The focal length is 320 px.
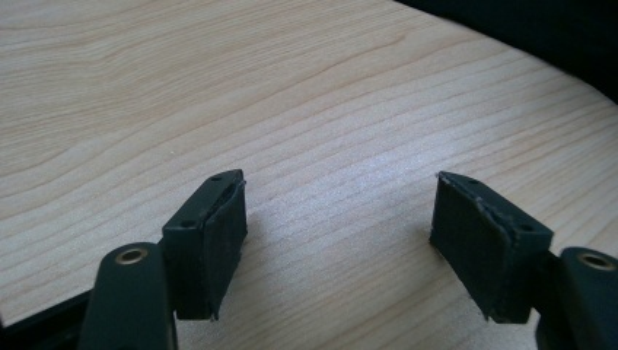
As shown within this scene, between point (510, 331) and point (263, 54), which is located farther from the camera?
point (263, 54)

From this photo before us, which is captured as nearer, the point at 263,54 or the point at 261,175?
the point at 261,175

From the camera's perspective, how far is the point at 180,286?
0.216ft

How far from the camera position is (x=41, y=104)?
13.5cm

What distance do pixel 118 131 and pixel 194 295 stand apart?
0.09 meters

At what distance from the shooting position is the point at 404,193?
0.11 m

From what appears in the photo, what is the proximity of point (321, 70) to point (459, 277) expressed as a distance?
0.10 metres

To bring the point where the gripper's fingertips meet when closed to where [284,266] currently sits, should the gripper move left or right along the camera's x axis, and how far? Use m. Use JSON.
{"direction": "left", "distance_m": 0.017}

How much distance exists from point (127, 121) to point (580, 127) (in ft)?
0.61

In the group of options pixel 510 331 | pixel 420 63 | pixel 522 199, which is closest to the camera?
pixel 510 331

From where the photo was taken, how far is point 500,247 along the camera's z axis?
6.5cm

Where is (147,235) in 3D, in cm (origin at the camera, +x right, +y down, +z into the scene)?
(-5.4, 2.0, 10.6)

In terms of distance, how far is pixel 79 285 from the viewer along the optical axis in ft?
0.32

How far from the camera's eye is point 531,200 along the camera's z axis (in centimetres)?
11.3

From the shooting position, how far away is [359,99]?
0.448 feet

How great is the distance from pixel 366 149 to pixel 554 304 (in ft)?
0.25

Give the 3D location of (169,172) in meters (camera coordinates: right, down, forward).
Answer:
(-0.052, -0.001, 0.118)

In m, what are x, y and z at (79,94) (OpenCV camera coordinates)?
(-0.101, -0.036, 0.138)

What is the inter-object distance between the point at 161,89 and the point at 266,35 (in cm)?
5.7

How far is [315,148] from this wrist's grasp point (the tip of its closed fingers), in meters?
0.02

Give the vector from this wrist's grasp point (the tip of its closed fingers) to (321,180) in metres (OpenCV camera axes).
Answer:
(-0.005, -0.006, 0.003)

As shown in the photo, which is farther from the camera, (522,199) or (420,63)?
(420,63)

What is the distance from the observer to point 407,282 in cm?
9.9

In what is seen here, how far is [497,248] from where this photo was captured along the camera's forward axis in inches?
2.61

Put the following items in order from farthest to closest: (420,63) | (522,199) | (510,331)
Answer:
(420,63) > (522,199) > (510,331)

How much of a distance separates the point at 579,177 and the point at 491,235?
8.0cm

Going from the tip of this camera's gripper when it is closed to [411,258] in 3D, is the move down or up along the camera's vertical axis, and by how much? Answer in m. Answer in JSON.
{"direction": "down", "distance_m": 0.020}
